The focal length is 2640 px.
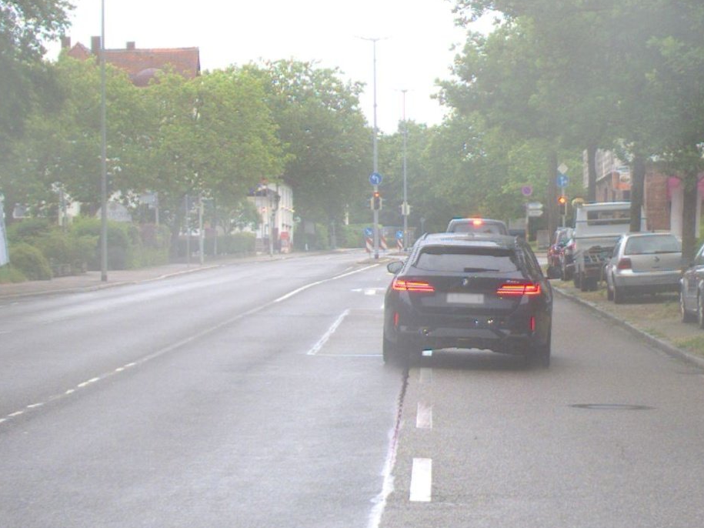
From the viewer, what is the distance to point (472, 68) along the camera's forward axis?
71.9 meters

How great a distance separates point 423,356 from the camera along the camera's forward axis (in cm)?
2906

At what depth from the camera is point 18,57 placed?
74.2 metres

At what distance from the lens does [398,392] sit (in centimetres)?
2439

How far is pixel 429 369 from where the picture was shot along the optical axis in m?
28.7

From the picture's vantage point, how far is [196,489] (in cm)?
1488

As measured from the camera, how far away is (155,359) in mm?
29700

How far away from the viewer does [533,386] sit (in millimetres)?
25884

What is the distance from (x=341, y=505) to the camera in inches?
555
